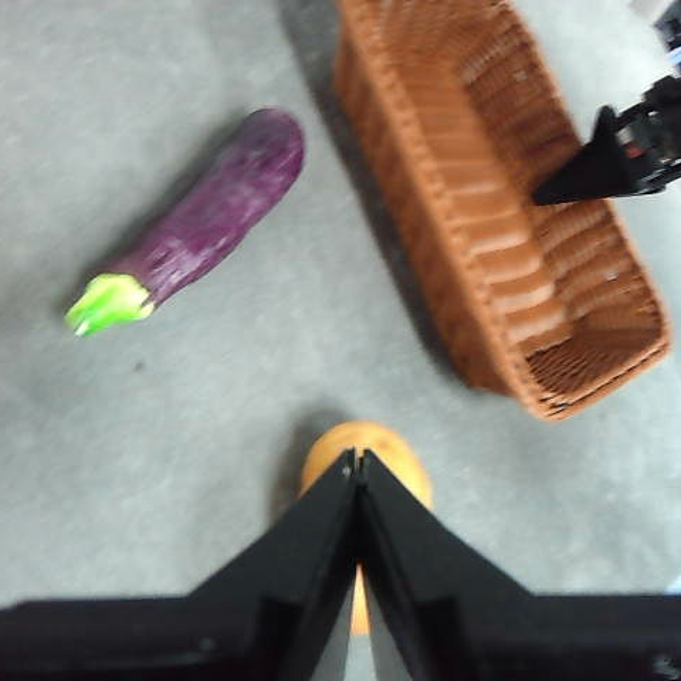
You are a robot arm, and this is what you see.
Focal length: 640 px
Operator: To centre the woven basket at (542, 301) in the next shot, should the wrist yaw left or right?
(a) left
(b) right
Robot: b
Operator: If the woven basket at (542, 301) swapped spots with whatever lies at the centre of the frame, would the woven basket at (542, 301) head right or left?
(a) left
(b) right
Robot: a
